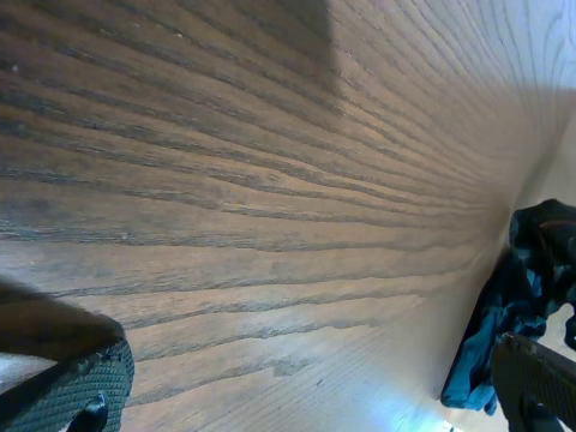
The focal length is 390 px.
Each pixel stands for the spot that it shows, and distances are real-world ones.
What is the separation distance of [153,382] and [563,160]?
935 millimetres

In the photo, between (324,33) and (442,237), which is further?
(442,237)

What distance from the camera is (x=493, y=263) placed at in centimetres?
60.0

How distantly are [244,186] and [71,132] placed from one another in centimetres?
4.8

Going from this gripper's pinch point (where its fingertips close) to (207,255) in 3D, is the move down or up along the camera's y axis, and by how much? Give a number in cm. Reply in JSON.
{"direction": "up", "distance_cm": 2.3}

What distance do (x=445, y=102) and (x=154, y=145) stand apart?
0.175 m

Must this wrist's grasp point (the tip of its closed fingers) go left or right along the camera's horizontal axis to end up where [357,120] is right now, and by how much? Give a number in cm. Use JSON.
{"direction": "right", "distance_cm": 2.2}

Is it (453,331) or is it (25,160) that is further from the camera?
(453,331)

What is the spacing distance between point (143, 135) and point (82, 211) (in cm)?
2.0

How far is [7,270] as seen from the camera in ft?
0.242

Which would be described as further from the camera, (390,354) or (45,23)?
(390,354)

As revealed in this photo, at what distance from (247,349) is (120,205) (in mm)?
80

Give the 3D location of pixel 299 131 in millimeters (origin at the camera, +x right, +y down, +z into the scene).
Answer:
(4, -27, 123)

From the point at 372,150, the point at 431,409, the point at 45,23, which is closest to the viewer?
the point at 45,23

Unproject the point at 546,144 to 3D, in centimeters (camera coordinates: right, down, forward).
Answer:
(42.8, -11.8, 61.7)

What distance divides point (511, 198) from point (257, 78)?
516mm

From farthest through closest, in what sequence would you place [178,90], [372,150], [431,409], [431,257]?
[431,409] → [431,257] → [372,150] → [178,90]

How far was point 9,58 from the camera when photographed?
63 mm

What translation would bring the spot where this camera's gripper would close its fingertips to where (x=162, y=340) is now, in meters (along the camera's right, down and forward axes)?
(-0.039, 0.000, 0.014)

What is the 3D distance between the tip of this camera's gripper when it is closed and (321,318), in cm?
8.9

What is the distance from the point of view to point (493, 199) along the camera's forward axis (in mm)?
416

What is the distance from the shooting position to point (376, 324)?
24.8cm

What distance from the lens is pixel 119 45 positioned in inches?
2.94

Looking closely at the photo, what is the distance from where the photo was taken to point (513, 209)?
22.13 inches

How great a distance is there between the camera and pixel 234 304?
0.421ft

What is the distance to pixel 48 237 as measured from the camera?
0.077 m

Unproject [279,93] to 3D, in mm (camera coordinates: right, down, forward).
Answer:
(-2, -35, 111)
